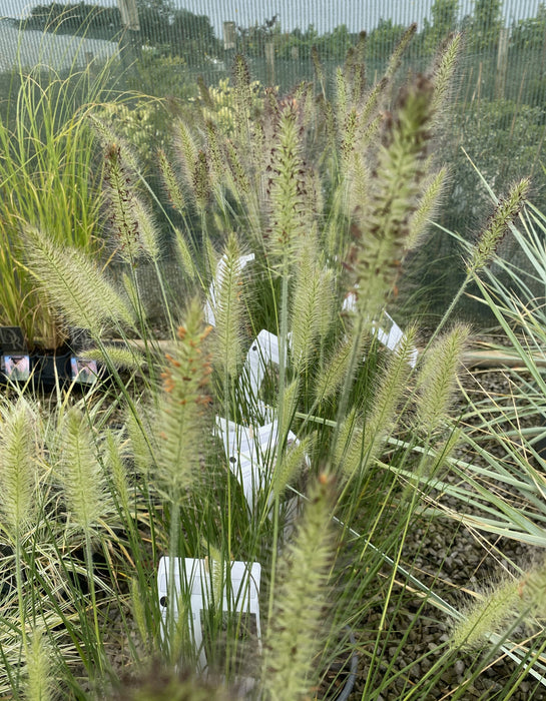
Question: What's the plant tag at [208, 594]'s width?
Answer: 7.3 cm.

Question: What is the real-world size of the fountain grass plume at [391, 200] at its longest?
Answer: 11.1 cm.

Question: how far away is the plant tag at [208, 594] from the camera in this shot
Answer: 50.2 cm.

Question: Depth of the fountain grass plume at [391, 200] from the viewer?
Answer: 33.4 cm.

